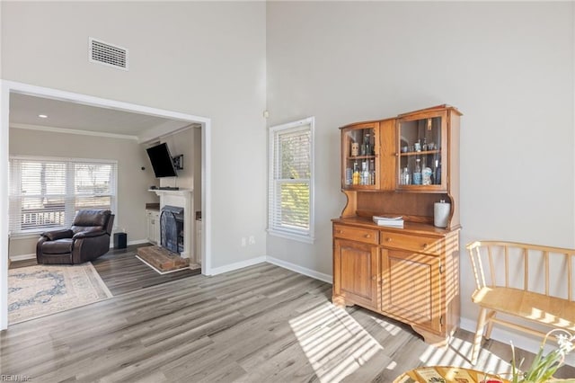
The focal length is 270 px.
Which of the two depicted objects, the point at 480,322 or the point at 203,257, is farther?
the point at 203,257

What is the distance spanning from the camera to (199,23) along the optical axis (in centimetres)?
382

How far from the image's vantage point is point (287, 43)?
4246mm

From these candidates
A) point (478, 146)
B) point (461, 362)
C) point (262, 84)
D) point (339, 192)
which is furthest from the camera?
point (262, 84)

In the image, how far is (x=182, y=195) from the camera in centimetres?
521

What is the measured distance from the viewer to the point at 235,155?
14.0ft

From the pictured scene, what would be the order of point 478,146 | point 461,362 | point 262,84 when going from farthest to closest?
point 262,84
point 478,146
point 461,362

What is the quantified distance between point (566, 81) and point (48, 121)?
7551mm

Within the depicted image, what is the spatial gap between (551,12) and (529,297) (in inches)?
87.5

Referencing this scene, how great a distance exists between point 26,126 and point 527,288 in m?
8.22

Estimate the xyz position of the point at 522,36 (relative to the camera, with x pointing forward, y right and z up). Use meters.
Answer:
(2.24, 1.94, 1.28)

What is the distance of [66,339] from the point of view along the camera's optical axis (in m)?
2.40

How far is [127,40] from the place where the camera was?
3180mm

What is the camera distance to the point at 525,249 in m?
2.20

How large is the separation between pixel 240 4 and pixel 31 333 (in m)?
4.89

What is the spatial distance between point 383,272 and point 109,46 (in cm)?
382

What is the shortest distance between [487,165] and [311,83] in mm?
2451

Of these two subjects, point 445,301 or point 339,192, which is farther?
point 339,192

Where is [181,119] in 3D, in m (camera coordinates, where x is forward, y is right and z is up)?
(3.70, -1.44, 0.99)

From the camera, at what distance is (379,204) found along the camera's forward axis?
3.11 m

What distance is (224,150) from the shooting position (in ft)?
13.5

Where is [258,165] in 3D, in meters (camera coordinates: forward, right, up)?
(4.56, -0.49, 0.43)
